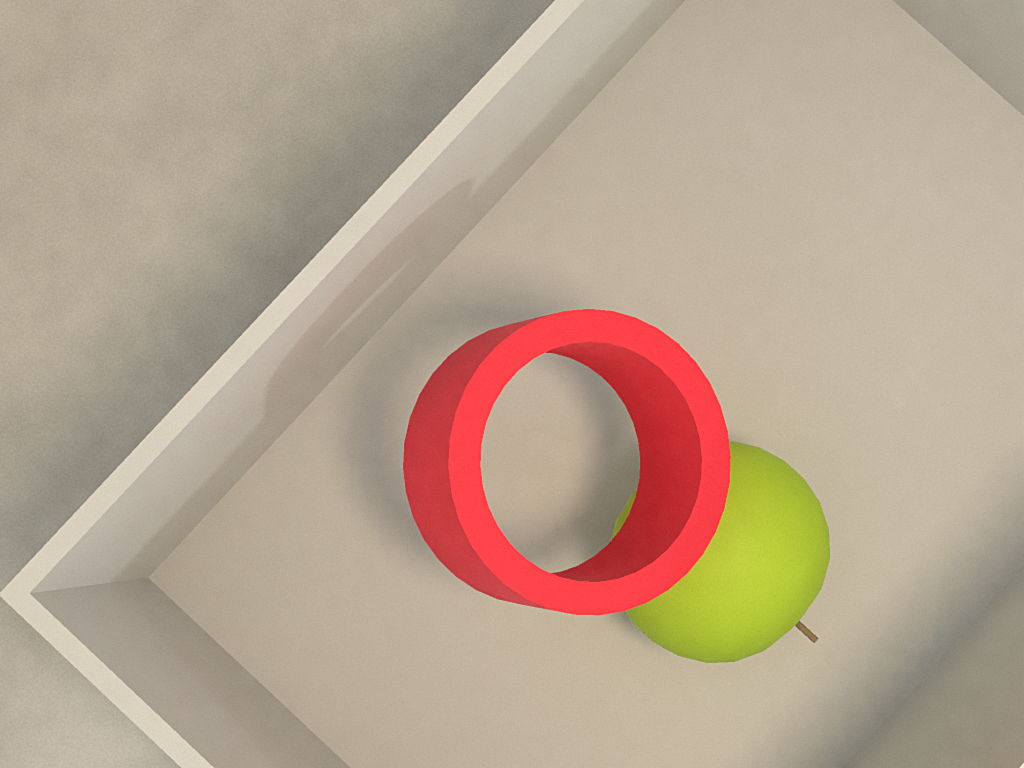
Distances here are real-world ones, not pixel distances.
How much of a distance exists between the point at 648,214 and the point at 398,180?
190 mm

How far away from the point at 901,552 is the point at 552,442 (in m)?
0.14

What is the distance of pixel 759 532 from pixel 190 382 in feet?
0.77

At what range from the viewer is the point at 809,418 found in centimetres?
68.5

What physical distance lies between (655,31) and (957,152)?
5.08 inches

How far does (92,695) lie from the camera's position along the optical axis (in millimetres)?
680

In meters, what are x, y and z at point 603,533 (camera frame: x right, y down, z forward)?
(0.036, 0.058, 0.682)

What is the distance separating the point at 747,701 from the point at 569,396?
5.37 inches

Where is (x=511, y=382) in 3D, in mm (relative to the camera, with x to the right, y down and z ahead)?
(0, -1, 687)

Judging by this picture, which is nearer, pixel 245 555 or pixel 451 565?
pixel 451 565

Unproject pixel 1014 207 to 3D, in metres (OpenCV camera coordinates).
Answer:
(0.199, -0.070, 0.692)

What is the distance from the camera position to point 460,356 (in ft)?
1.88

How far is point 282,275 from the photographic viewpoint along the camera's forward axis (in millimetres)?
693

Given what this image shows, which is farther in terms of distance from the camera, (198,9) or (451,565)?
(198,9)

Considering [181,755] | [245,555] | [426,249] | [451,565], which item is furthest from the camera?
[245,555]

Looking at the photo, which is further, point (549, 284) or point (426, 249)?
point (549, 284)

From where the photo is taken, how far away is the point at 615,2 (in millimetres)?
575

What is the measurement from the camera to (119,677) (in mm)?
513

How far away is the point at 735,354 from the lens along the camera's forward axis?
68.7 centimetres

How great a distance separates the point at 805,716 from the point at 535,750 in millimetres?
105

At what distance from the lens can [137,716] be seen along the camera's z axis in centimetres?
51.1

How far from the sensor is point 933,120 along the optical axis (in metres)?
0.69

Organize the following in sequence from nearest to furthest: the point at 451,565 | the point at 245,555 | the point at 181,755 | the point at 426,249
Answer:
the point at 181,755 < the point at 451,565 < the point at 426,249 < the point at 245,555
